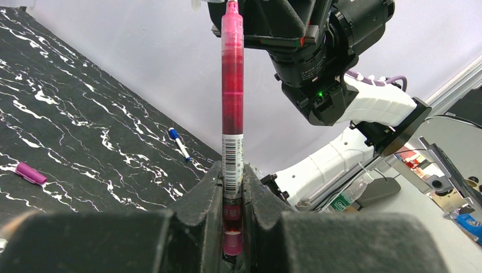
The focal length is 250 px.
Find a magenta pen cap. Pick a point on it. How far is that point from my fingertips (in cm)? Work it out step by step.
Where the fingertips would meet: at (232, 168), depth ≈ 14.9 cm
Magenta pen cap: at (24, 170), depth ≈ 34.7 cm
Ahead = object depth - fingertip depth = 34.7 - 14.9 = 19.8 cm
Right of the fingertips ≈ -30.2 cm
Down from the fingertips ≈ 2.7 cm
Distance = sqrt(ahead^2 + right^2 + down^2) = sqrt(19.8^2 + (-30.2)^2 + 2.7^2) = 36.2 cm
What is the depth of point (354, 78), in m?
0.35
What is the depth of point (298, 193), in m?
0.48
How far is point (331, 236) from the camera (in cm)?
3.2
